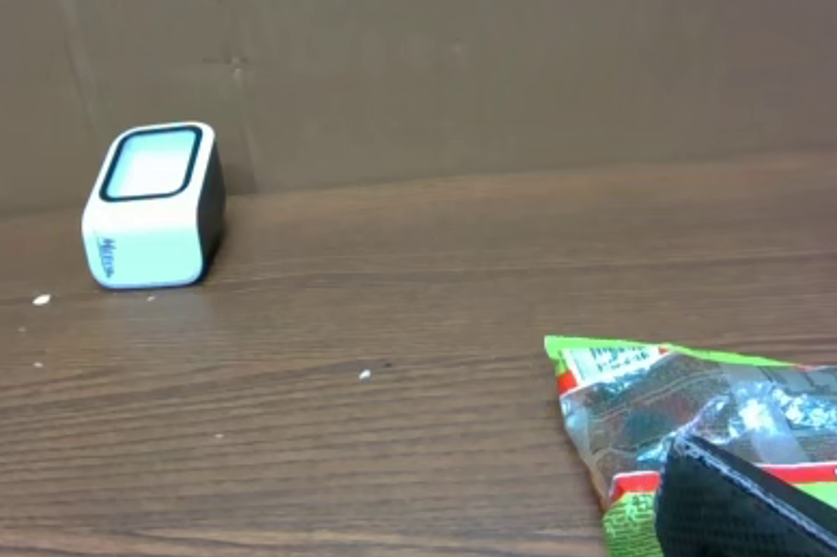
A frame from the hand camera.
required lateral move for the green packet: right
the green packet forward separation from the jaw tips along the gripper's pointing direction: 12.8 cm
